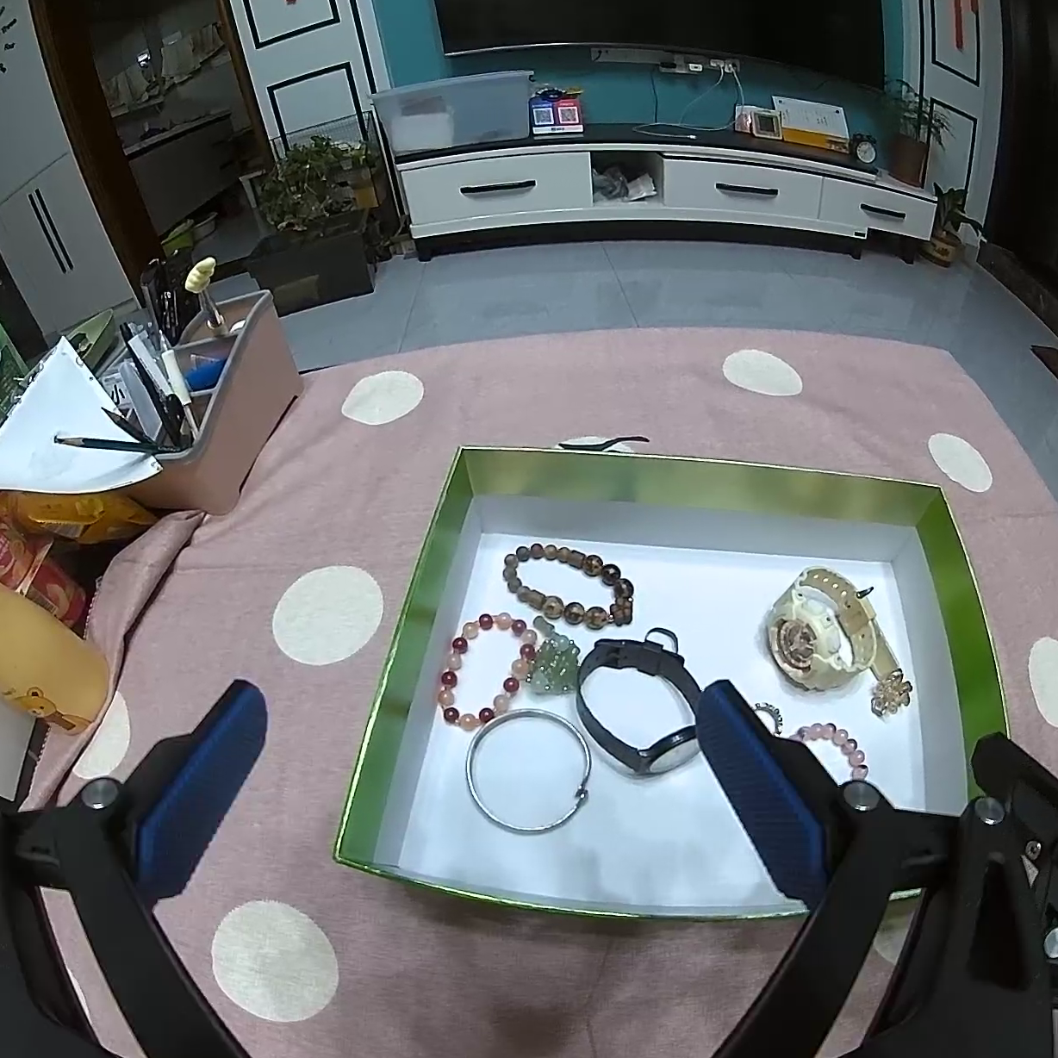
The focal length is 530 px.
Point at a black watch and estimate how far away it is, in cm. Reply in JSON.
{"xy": [644, 656], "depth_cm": 24.6}
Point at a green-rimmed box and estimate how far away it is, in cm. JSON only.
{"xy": [711, 540], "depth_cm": 28.3}
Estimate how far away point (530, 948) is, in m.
0.180
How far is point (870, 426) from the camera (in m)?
0.338
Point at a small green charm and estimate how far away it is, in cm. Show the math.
Position in the image: (553, 672)
Edge pixels: (549, 693), (558, 632)
Size in the image = √((558 - 549)² + (693 - 632)²) = 62 px
True size ≈ 3.1 cm
Distance = focal length × true size / size in the image = 530 × 3.1 / 62 = 26.5 cm
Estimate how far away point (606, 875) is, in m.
0.195
